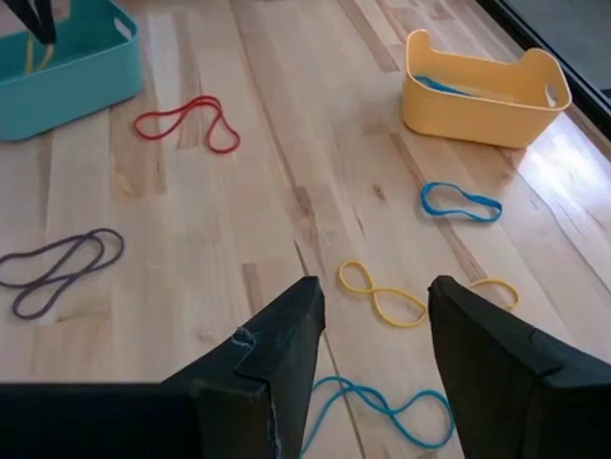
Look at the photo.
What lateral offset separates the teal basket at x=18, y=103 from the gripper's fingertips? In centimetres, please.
26.6 to the left

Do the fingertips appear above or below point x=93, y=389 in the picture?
above

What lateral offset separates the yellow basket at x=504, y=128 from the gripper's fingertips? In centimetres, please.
14.0 to the right

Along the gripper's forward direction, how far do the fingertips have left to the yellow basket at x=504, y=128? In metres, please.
0.299

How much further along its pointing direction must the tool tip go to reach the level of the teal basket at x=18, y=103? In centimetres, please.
23.9

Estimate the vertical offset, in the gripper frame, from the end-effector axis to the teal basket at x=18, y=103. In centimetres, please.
3.2 up

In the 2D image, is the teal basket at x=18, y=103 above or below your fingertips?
above

